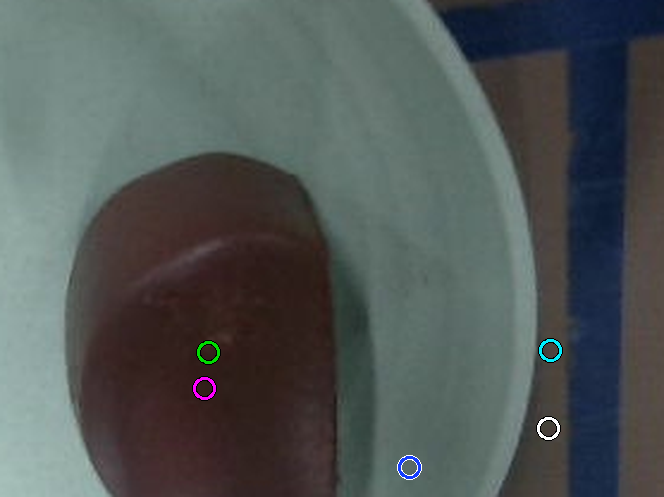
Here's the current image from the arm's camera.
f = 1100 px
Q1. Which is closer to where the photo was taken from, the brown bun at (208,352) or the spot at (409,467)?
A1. the brown bun at (208,352)

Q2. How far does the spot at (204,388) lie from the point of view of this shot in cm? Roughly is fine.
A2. ~16 centimetres

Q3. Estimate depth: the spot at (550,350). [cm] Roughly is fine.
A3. ~22 centimetres

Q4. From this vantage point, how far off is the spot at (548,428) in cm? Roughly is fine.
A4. ~23 centimetres

